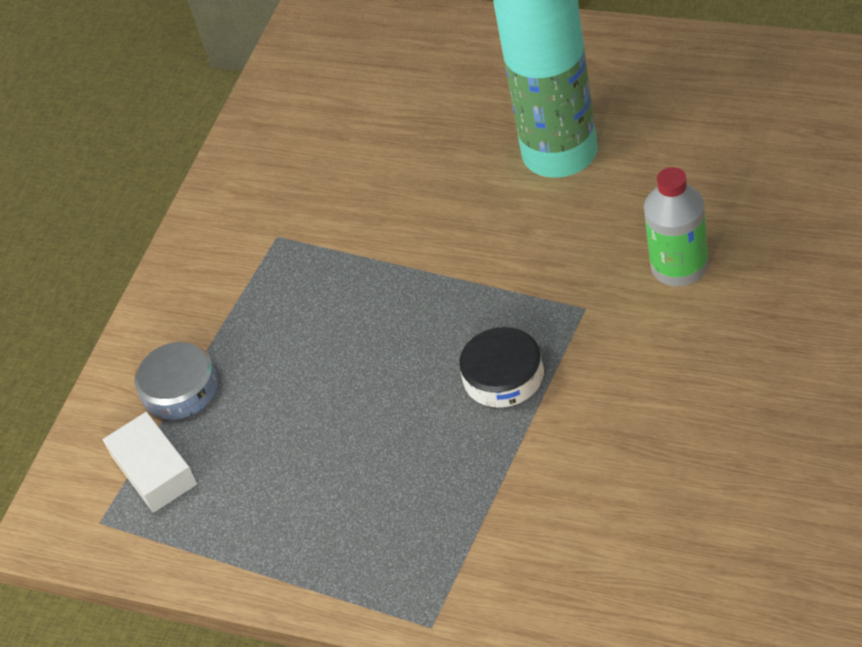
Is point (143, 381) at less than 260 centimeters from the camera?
yes
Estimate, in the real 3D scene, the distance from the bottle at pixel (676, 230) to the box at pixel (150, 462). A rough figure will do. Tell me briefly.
Close to 59 centimeters.
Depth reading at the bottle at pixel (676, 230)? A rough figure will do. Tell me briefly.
Close to 187 centimeters.
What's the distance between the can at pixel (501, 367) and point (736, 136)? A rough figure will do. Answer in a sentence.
That's roughly 43 centimeters.
